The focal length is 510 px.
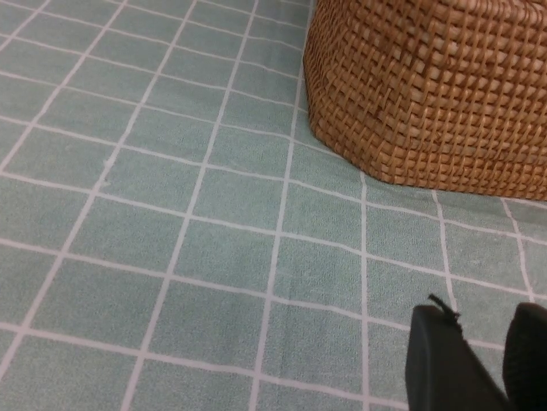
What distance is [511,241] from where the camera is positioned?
30.4cm

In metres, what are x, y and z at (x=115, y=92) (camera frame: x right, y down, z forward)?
(-0.098, -0.070, 0.323)

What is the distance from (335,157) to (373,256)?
0.257ft

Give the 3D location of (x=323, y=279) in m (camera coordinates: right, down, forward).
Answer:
(0.025, 0.037, 0.255)

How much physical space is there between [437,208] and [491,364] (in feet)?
0.333

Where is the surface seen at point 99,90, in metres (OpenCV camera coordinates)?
(-0.107, -0.071, 0.321)

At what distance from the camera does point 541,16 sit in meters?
0.248

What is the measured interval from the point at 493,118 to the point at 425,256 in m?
0.085

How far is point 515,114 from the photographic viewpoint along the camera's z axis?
0.284m

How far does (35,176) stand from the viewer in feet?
0.863

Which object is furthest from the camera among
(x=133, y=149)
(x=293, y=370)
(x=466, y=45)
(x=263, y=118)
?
(x=263, y=118)

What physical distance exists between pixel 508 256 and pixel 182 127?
206mm

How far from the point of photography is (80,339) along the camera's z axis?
0.209 meters

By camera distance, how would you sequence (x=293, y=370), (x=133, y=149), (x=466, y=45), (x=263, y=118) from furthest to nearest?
1. (x=263, y=118)
2. (x=133, y=149)
3. (x=466, y=45)
4. (x=293, y=370)

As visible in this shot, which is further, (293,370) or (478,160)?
(478,160)

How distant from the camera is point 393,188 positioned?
0.315 metres

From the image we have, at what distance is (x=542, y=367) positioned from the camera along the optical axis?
0.336ft

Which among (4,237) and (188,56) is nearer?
(4,237)

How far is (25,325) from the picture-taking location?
209mm

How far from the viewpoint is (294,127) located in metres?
0.338

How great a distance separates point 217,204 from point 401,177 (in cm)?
11.5

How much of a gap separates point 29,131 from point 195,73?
11.8 centimetres

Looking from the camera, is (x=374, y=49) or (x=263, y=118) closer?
(x=374, y=49)
